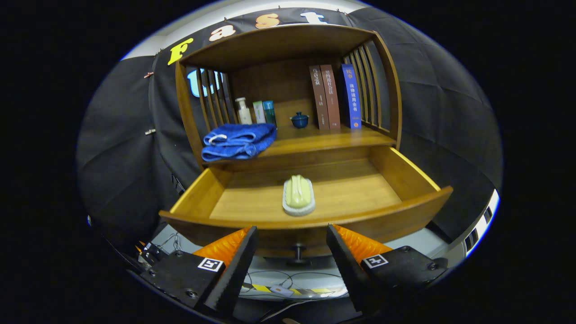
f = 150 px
Q1. What depth does the camera see the surface at column 327, row 83 at?
A1. Approx. 15.6 inches.

Q2. What's the camera-distance offset of the folded blue towel @ column 238, row 141 beyond the little drawer knob @ column 298, row 252?
A2. Approx. 6.9 inches.

Q3. Guess how far the pale green scrub brush @ column 298, row 195 is from the lens.
A3. Approx. 12.8 inches.

Q4. Find which of the surface at column 286, row 78 and the surface at column 397, row 159 lies farther from the camera.
A4. The surface at column 286, row 78.

Q5. Let me know the depth of the small dark blue lidded pot @ column 299, row 119.
A5. Approx. 19.9 inches.

Q6. For this image, is the surface at column 226, row 246 less than 7 inches away from the camera? Return a boolean.
A6. True

Q7. Does the surface at column 371, row 234 appear deeper in the image than the surface at column 218, row 148? Return a boolean.
A7. False

Q8. distance from camera to the surface at column 176, row 147?
A8. Approx. 39.7 inches.

